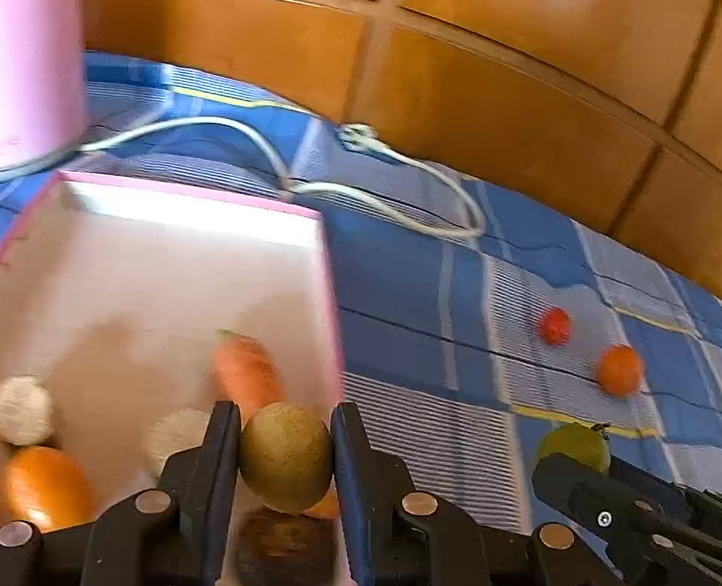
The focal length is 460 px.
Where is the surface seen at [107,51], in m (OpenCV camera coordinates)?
(-0.280, -0.284, 0.414)

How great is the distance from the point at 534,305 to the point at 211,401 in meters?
0.272

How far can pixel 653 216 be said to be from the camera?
0.551 m

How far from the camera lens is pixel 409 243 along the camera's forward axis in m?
0.352

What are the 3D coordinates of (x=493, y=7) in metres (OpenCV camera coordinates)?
(0.152, -0.295, 0.399)

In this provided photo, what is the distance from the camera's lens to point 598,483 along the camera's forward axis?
133mm

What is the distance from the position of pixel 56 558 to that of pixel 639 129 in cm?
63.9

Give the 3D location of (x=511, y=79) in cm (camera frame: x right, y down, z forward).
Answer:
(17.6, -23.4, 45.1)

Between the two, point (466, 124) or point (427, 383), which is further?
point (466, 124)

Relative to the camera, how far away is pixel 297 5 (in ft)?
1.321

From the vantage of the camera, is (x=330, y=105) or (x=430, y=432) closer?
(x=430, y=432)

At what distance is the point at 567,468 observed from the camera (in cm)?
14.6

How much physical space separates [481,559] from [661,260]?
697mm

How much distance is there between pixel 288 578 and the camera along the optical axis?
141mm

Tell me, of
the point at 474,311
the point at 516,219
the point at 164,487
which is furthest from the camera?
the point at 516,219

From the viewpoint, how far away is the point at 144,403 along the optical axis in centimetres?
19.4

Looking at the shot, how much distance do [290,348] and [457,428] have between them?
10.7 centimetres

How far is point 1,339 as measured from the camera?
0.592ft

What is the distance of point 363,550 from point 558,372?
29.1cm

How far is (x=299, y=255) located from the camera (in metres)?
0.306

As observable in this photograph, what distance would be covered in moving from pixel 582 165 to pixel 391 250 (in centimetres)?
33.4

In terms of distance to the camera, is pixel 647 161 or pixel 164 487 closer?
pixel 164 487

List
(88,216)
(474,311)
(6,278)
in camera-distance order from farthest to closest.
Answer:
1. (474,311)
2. (88,216)
3. (6,278)
